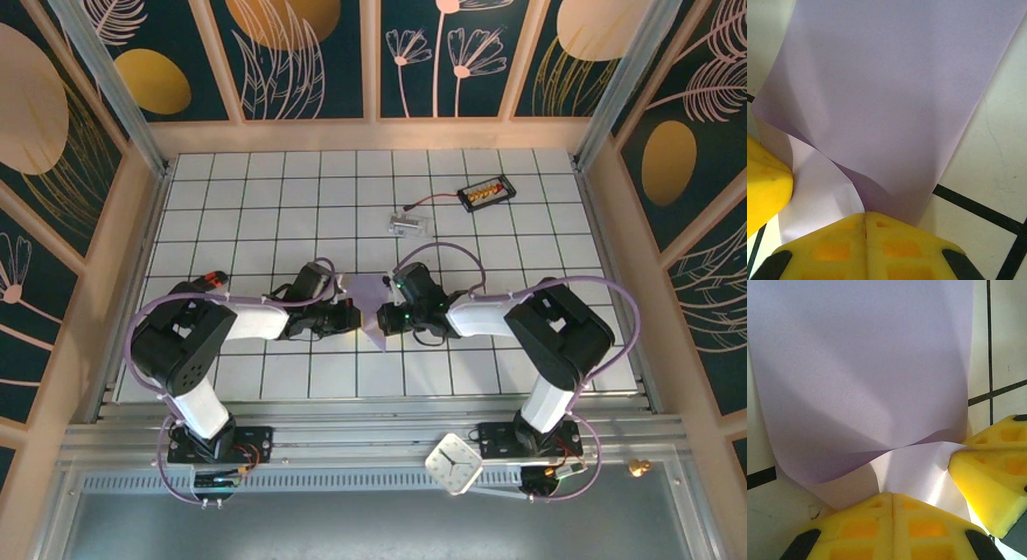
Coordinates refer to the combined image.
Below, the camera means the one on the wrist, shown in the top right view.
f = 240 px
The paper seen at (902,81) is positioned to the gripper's right.
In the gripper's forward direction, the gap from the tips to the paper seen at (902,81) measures 24 millimeters.
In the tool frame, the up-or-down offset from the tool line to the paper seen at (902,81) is 51 millimeters up.
